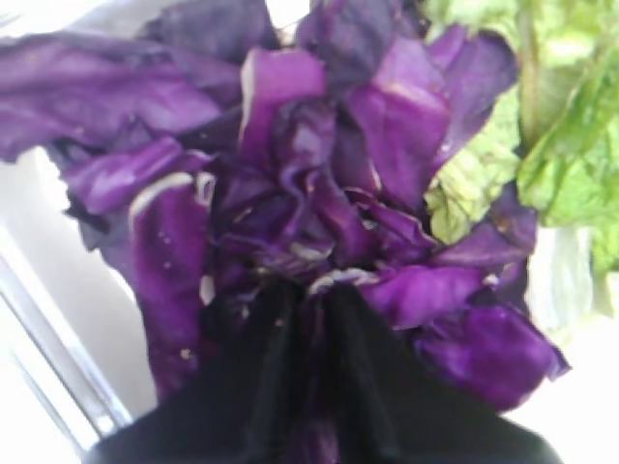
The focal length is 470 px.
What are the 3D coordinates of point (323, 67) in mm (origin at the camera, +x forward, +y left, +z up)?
(87, -2, 26)

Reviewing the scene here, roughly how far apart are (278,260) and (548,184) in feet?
0.207

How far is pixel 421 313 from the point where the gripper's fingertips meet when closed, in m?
0.027

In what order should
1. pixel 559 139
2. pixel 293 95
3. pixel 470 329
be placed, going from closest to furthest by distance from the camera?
pixel 293 95 → pixel 559 139 → pixel 470 329

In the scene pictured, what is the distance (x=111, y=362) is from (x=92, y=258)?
34 millimetres

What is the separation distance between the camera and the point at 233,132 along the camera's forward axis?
90 millimetres

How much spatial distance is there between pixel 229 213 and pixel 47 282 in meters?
0.076

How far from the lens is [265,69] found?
8.2 cm

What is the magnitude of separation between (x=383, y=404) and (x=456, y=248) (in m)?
0.058

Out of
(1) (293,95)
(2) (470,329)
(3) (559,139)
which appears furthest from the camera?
(2) (470,329)

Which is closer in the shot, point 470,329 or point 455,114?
point 455,114

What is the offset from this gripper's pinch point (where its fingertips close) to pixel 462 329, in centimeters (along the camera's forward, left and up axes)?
(0.5, -3.9, -0.4)

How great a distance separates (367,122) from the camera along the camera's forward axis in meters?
0.103

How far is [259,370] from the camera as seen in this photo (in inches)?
3.12

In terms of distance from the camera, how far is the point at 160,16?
3.49 inches

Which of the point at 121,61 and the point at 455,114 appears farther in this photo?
the point at 455,114

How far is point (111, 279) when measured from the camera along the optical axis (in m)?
0.135

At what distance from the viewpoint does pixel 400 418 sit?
0.207 feet

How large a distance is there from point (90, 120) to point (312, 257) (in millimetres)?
52

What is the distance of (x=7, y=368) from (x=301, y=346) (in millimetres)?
103

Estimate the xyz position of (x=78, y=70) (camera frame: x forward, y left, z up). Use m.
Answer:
(0.083, 0.040, 0.024)

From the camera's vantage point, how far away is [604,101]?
3.96 inches

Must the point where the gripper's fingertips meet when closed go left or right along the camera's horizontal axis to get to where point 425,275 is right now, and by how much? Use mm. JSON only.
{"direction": "right", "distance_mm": 26}

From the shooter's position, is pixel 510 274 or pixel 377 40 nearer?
pixel 377 40

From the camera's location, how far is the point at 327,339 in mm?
101

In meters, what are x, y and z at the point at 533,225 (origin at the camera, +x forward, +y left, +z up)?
(0.115, -0.054, -0.004)

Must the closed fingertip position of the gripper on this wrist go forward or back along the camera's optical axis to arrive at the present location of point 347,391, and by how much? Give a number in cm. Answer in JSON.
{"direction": "back", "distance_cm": 3.4}
